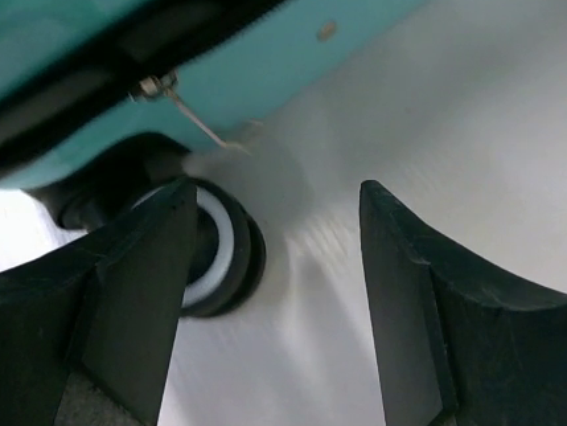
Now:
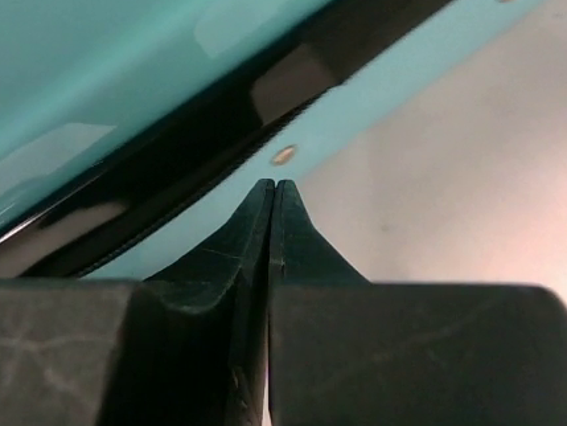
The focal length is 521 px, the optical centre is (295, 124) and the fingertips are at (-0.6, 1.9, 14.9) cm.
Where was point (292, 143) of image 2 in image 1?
[334, 18]
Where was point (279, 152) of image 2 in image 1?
[324, 24]
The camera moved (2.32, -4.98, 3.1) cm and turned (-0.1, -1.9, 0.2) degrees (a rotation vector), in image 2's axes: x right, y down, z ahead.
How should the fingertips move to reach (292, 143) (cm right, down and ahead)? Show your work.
Same point in image 1: (334, 18)
Lens distortion: small
Corrected for the turn = (334, 18) rotated by (0.1, 1.9, -0.2) degrees = (351, 17)
Disparity in y = 17 − 143 = -126 px
Pixels from centre = 17 − 124 = -107 px
Depth = (focal length × move down − pixels from centre × move ahead) / disparity = (521 × (-4.98) − (-107) × 3.1) / (-126) = (-2594.58 − (-331.7)) / (-126) = -2262.88 / (-126) = 18.0 cm
Right of the camera = (x − centre x) × depth / focal length = (292 − 295) × 18.0 / 521 = -0.1 cm
Down from the camera = (y − centre y) × depth / focal length = (143 − 124) × 18.0 / 521 = 0.7 cm
Offset = (right, down, depth) − fingertips = (-0.1, 0.7, 18.0) − (-0.6, 1.9, 14.9) = (0.5, -1.2, 3.1) cm
Between the fingers? no
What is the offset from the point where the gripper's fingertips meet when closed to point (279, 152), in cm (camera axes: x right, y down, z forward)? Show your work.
Same point in image 1: (324, 24)
Lens distortion: small
Corrected for the turn = (324, 24) rotated by (0.1, 1.9, -0.2) degrees = (341, 23)
Disparity in y = 23 − 152 = -129 px
Pixels from centre = 23 − 124 = -101 px
Depth = (focal length × move down − pixels from centre × move ahead) / disparity = (521 × (-4.98) − (-101) × 3.1) / (-129) = (-2594.58 − (-313.1)) / (-129) = -2281.48 / (-129) = 17.7 cm
Right of the camera = (x − centre x) × depth / focal length = (279 − 295) × 17.7 / 521 = -0.5 cm
Down from the camera = (y − centre y) × depth / focal length = (152 − 124) × 17.7 / 521 = 1.0 cm
Offset = (right, down, depth) − fingertips = (-0.5, 1.0, 17.7) − (-0.6, 1.9, 14.9) = (0.1, -0.9, 2.8) cm
Between the fingers? no
